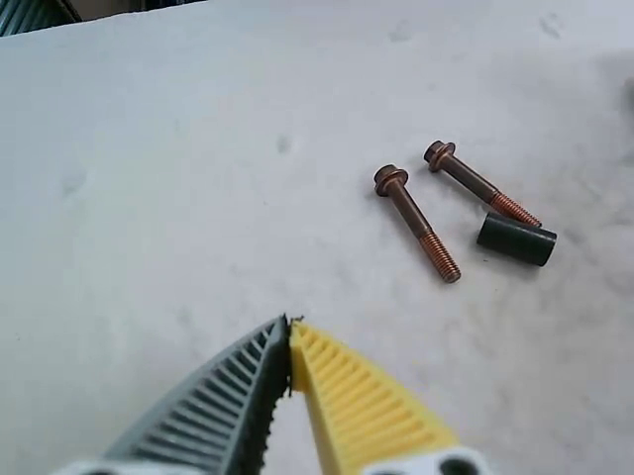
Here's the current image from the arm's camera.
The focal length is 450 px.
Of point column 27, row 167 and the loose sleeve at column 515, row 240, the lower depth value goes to the loose sleeve at column 515, row 240.
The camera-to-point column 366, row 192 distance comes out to 25.8 centimeters.
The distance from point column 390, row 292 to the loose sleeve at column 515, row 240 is 6.5 centimeters.
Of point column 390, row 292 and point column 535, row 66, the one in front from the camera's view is point column 390, row 292.
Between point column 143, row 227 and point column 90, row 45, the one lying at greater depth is point column 90, row 45.
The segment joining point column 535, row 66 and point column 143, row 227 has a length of 27.5 centimeters.
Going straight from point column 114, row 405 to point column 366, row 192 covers 16.7 centimeters.
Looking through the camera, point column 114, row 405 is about 20.5 centimeters away.
